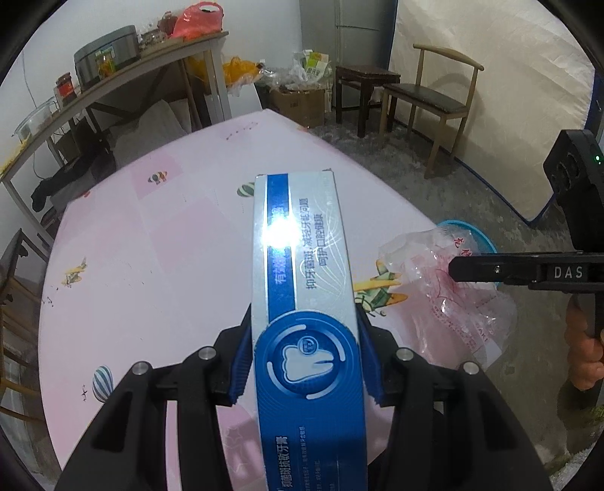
Tell me how far into the scene the toothpaste box at (306, 302) sits, measured from the camera.
about 4.6 inches
Which is the far one, the pink bench at (170, 242) or the point at (116, 199)?
the point at (116, 199)
If you measured straight from the point at (319, 270) to the pink bench at (170, 242) with a ruler, what would you get?
about 8.5 inches
Depth of the point at (182, 123) from the viewer?
about 42.2 inches
Which of the two, the point at (324, 369) or the point at (298, 132), is further from the camera?
the point at (298, 132)
Which one is deeper in the image, the point at (319, 270) or the point at (175, 262)?
the point at (175, 262)
Give me the depth of the point at (492, 172).
about 37.7 inches
how far is it the point at (324, 369) to the toothpaste box at (306, 302)
about 1.4 inches
